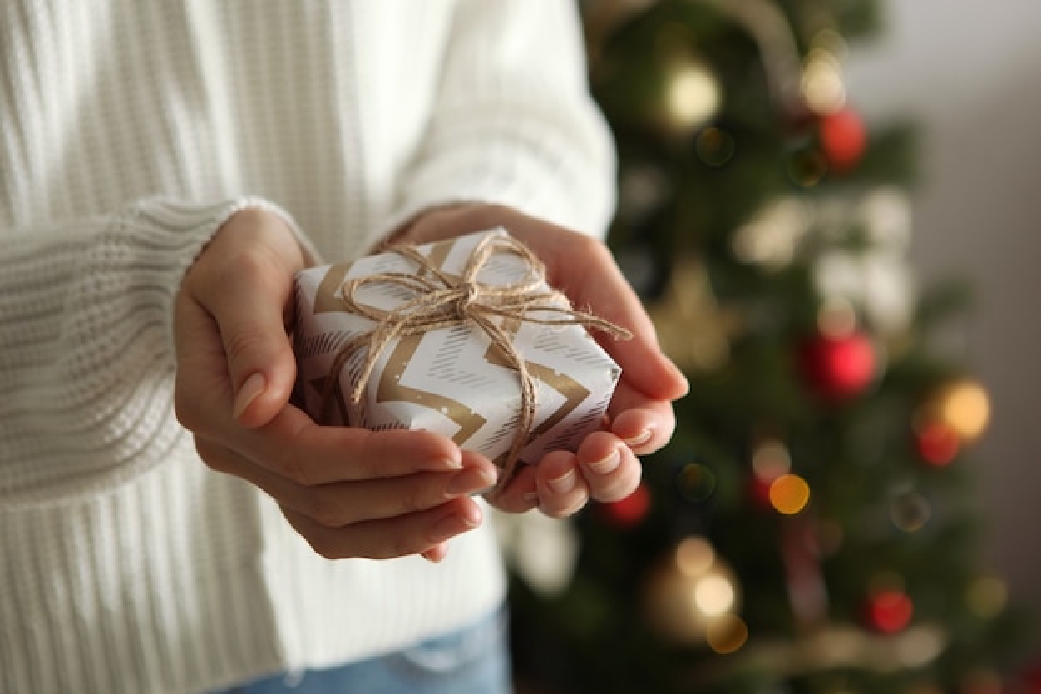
In terms of distance to the camera, which is greater: the gold ornament ball located at <689, 591> or the twine bow located at <463, 308>? -> The gold ornament ball.
Find the depth of the gift box located at <451, 347>. I need it in cm. Roughly is fine. Spell it out. -> Sixty-one centimetres.
does the red ornament ball located at <838, 365> sit further than 300 centimetres away from the lens -> No.
checking depth order, point <785, 576> or point <241, 566> nearer the camera? -> Point <241, 566>.
Guess how far point <98, 255> is from the lens. I need it in cm. Roughly is fine. Spell it out. -> Sixty-three centimetres.
Next, the distance between the red ornament ball located at <838, 365> and the gift box located at <451, 347>. I need it in cm. Roughly is fine. Spell it out. -> Seventy centimetres.
